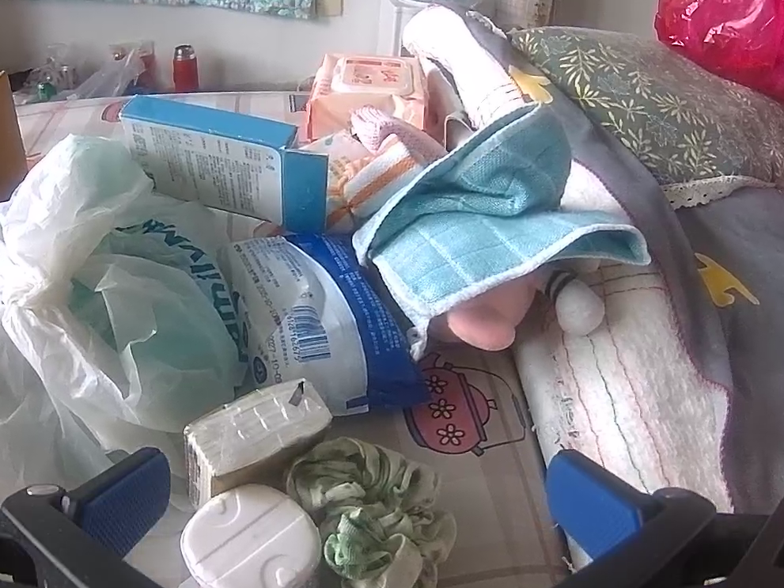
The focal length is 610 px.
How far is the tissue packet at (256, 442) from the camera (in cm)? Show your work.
True span ≈ 3.6 cm
Edges: (241, 397), (270, 483)
Span in pixels = √((270 - 241)² + (483 - 397)²) = 91 px
Distance = focal length × true span / span in pixels = 610 × 3.6 / 91 = 24.1 cm
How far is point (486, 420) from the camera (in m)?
0.333
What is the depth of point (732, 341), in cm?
34.9
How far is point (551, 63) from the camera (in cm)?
56.4
